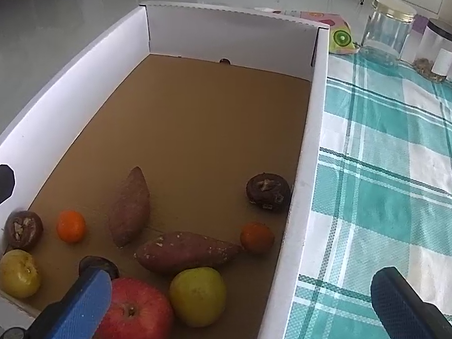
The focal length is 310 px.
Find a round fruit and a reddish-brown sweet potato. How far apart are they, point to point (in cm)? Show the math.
Round fruit: pixel (197, 291), depth ≈ 23.5 cm
Reddish-brown sweet potato: pixel (172, 252), depth ≈ 25.6 cm
Gap in the image plane ≈ 3.6 cm
Depth gap = 25.6 − 23.5 = 2.1 cm
Total distance = √(gap in the image plane² + depth gap²) = √(3.6² + 2.1²) = 4.2 cm
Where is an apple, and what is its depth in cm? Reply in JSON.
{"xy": [136, 325], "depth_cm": 20.3}
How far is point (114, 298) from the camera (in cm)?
21.3
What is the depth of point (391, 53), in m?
0.527
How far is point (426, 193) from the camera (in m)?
0.355
